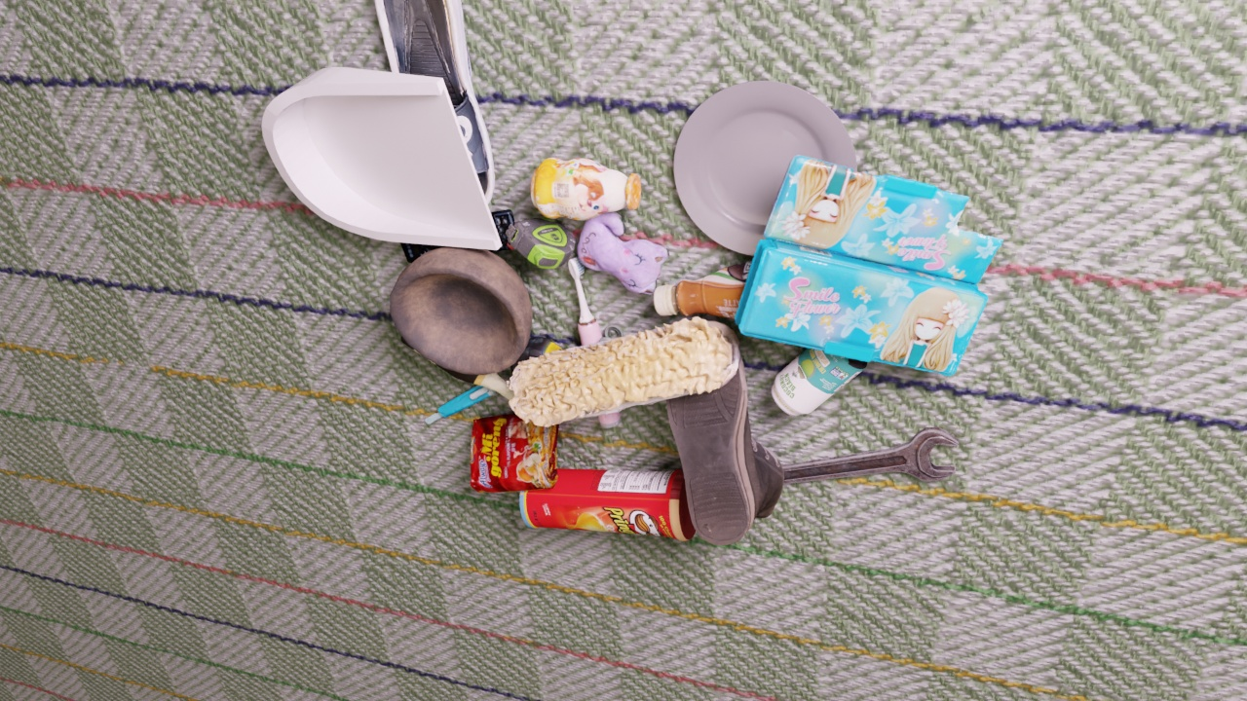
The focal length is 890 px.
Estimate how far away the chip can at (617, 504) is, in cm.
112.2
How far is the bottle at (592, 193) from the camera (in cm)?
91.6
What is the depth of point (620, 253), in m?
0.938
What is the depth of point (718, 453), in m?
0.961
